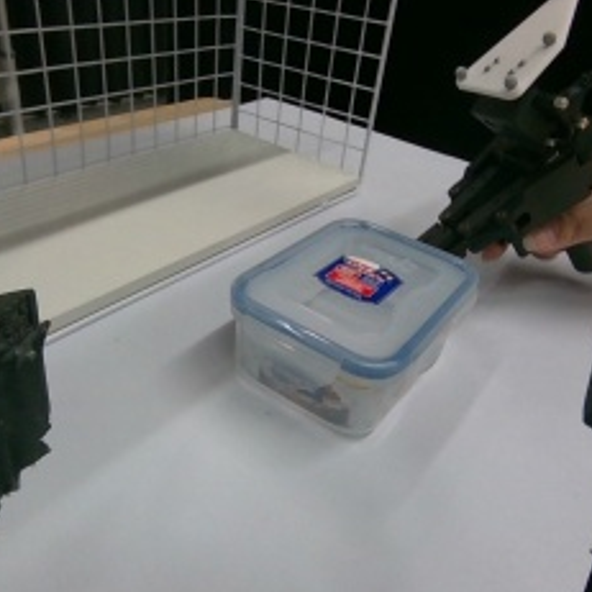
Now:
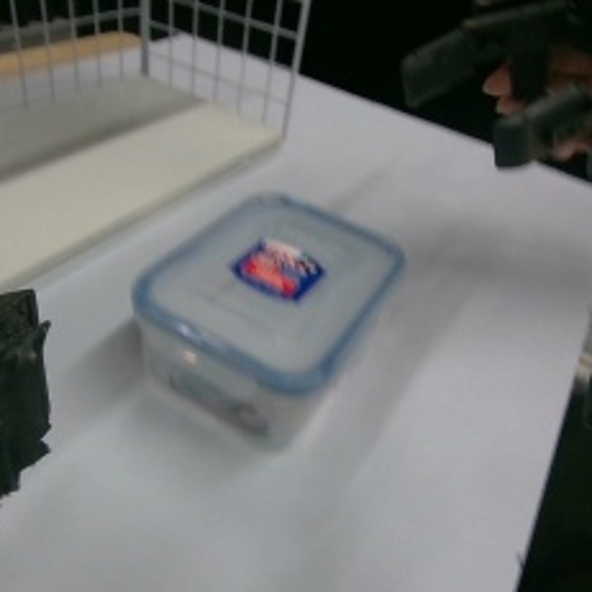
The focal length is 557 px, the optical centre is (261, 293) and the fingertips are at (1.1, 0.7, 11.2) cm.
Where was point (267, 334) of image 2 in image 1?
[350, 328]
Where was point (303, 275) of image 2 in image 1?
[381, 283]
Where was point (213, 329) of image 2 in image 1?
[302, 322]
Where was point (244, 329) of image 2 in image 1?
[329, 323]
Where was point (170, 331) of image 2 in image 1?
[264, 323]
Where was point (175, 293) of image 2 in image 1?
[268, 293]
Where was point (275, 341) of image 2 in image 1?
[357, 333]
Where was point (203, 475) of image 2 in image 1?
[286, 458]
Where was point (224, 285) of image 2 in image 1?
[311, 289]
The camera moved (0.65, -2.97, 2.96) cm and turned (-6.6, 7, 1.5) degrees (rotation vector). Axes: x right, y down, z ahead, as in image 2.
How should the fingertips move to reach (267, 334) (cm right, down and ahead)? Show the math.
Same point in image 1: (350, 328)
Lens distortion: small
With the camera's turn undone = (350, 328) rotated by (6.6, -7, -1.5) degrees = (281, 262)
Shift in y = 262 − 334 = -72 px
Pixels from centre = 262 − 293 = -31 px
Depth = (focal length × move down − pixels from centre × move ahead) / shift = (557 × (-2.97) − (-31) × 2.96) / (-72) = (-1654.29 − (-91.76)) / (-72) = -1562.53 / (-72) = 21.7 cm
Right of the camera = (x − centre x) × depth / focal length = (267 − 261) × 21.7 / 557 = 0.2 cm
Down from the camera = (y − centre y) × depth / focal length = (334 − 293) × 21.7 / 557 = 1.6 cm
Offset = (right, down, depth) − fingertips = (0.2, 1.6, 21.7) − (1.1, 0.7, 11.2) = (-0.9, 0.9, 10.5) cm
Between the fingers? no
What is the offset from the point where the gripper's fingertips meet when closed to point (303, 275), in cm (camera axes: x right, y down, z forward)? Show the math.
Same point in image 1: (381, 283)
Lens distortion: small
With the camera's turn undone = (381, 283) rotated by (6.6, -7, -1.5) degrees = (311, 217)
Shift in y = 217 − 275 = -58 px
Pixels from centre = 217 − 293 = -76 px
Depth = (focal length × move down − pixels from centre × move ahead) / shift = (557 × (-2.97) − (-76) × 2.96) / (-58) = (-1654.29 − (-224.96)) / (-58) = -1429.33 / (-58) = 24.6 cm
Right of the camera = (x − centre x) × depth / focal length = (303 − 261) × 24.6 / 557 = 1.9 cm
Down from the camera = (y − centre y) × depth / focal length = (275 − 293) × 24.6 / 557 = -0.8 cm
Offset = (right, down, depth) − fingertips = (1.9, -0.8, 24.6) − (1.1, 0.7, 11.2) = (0.8, -1.5, 13.4) cm
Between the fingers? no
